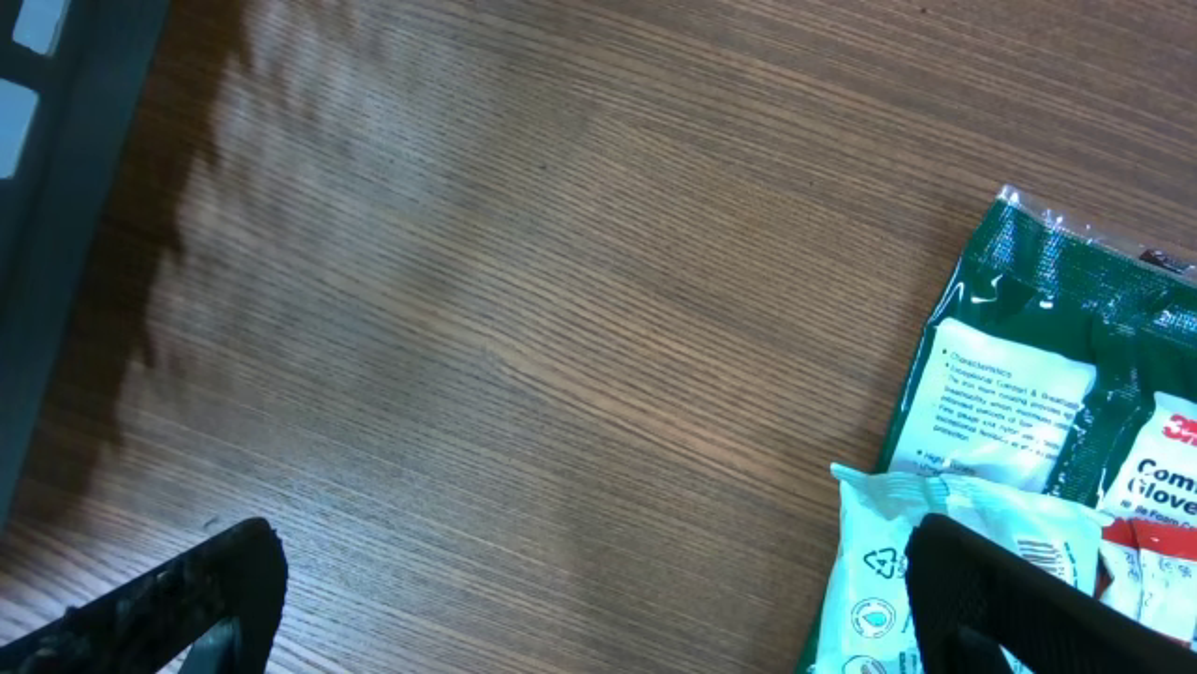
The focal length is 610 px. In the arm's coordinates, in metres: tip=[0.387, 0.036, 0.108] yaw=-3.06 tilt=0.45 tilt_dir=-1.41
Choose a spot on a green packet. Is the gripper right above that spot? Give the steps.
Green packet: at (1020, 263)
Where the gripper would land: (609, 432)
Gap right in the image ≈ 0.137 m
Gap up in the image ≈ 0.061 m
Image right, in the arm's axes = (cos(yaw), sin(yaw)) = (cos(-3.06), sin(-3.06)) = (-0.997, -0.082)
Image up, in the arm's axes = (-sin(yaw), cos(yaw)) = (0.082, -0.997)
Move = gap right × image right + gap up × image up = 0.137 × (-0.997, -0.082) + 0.061 × (0.082, -0.997) = (-0.132, -0.072) m
New position = tip + move = (0.387, 0.036) + (-0.132, -0.072) = (0.255, -0.036) m
Distance to move = √((-0.132)² + (-0.072)²) = 0.150 m
Lined up (within 0.02 m)? 0.150 ≥ 0.02, so no
